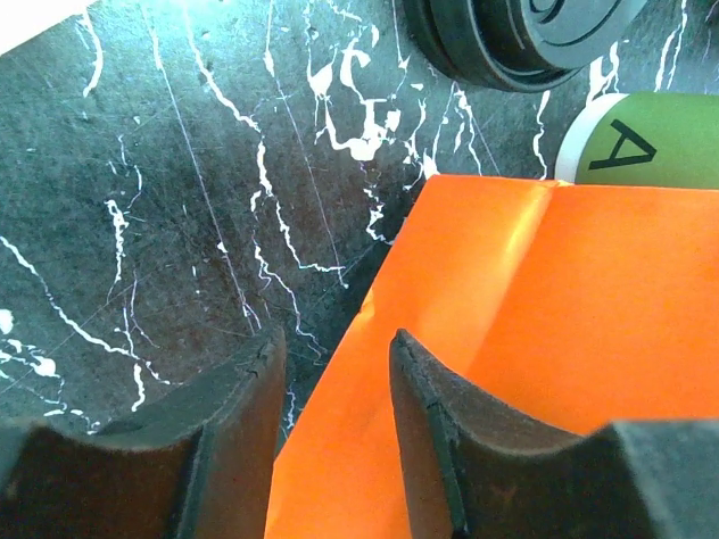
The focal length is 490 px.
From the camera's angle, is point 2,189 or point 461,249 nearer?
point 2,189

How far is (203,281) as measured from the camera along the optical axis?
17.3 cm

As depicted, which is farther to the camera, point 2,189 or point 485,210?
point 485,210

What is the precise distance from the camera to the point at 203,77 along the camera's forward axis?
5.71 inches

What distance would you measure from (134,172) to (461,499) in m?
0.13

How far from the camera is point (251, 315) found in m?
0.19

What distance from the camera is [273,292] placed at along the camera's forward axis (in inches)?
7.54

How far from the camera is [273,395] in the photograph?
0.417 ft

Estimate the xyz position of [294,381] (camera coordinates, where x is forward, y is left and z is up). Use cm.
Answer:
(21.8, 2.9, -5.0)

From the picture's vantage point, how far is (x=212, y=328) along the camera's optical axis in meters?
0.18

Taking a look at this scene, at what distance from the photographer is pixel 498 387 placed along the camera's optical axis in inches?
5.63

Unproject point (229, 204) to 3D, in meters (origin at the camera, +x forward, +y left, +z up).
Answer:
(0.166, 0.044, 0.022)

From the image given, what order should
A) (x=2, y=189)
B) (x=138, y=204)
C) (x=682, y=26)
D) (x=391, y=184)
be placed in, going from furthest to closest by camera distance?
(x=682, y=26), (x=391, y=184), (x=138, y=204), (x=2, y=189)

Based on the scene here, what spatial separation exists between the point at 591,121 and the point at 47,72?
220 millimetres

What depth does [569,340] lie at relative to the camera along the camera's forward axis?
0.455 feet

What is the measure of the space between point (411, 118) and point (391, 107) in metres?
0.01

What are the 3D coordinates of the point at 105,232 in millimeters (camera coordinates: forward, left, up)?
(148, 78, 11)

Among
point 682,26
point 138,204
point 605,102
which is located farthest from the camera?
point 682,26

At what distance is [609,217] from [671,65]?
0.18m

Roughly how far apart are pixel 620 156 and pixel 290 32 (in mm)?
152

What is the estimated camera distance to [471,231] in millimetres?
161

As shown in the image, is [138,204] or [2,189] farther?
[138,204]

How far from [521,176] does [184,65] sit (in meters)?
0.16
